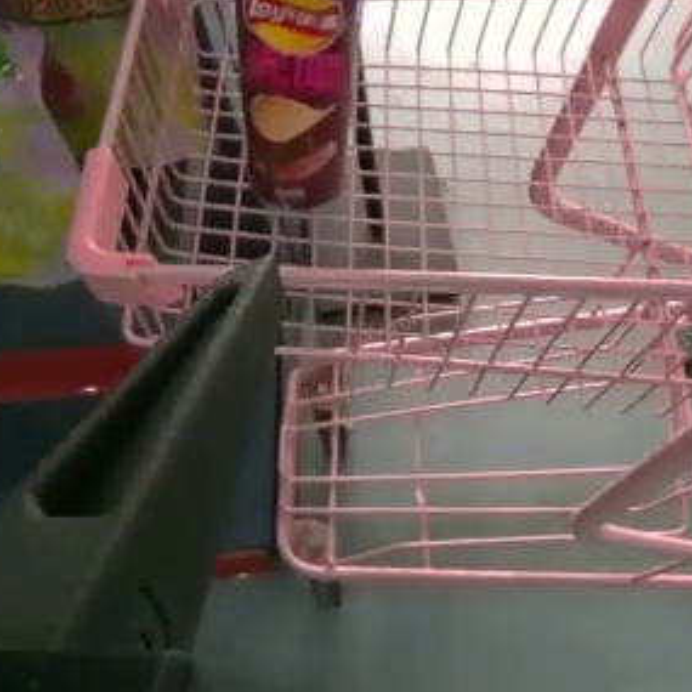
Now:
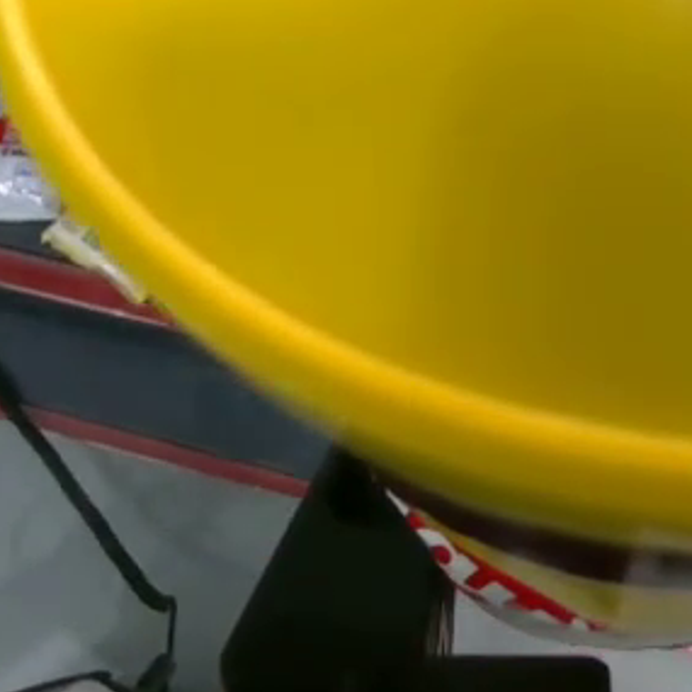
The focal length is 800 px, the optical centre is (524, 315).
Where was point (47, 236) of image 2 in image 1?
out of view
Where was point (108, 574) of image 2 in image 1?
out of view
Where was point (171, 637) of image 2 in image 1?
out of view
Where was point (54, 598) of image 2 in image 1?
out of view
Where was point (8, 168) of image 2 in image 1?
out of view
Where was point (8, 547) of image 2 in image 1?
out of view
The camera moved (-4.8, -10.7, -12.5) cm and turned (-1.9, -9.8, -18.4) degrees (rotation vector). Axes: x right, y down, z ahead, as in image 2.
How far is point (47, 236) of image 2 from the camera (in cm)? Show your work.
Match in image 1: out of view, so can't triangulate
Depth ≈ 75.9 cm
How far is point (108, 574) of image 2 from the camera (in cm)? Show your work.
Match in image 1: out of view, so can't triangulate
Depth ≈ 110.0 cm
